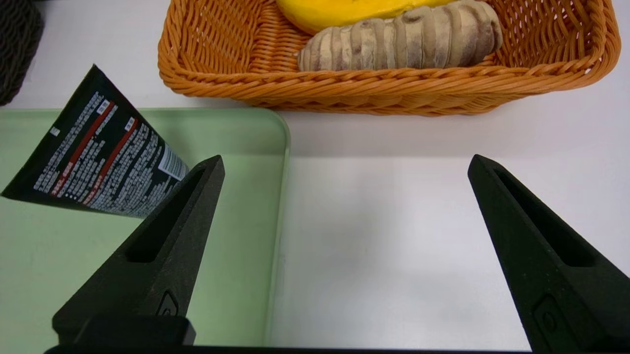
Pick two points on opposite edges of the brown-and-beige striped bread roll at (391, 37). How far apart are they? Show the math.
Actual size ≈ 13.8 cm
Opposite edges: (306, 44), (501, 30)
Apparent size = √((501 - 306)² + (44 - 30)²) = 196 px
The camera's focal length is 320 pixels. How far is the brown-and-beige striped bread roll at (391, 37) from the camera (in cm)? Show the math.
Depth = focal length × actual size / apparent size = 320 × 13.8 / 196 = 22.5 cm
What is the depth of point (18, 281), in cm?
26.9
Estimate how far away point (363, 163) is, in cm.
27.7
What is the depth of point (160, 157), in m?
0.213
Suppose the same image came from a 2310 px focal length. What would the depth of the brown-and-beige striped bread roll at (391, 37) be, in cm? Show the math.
Depth = focal length × actual size / apparent size = 2310 × 13.8 / 196 = 162.6 cm
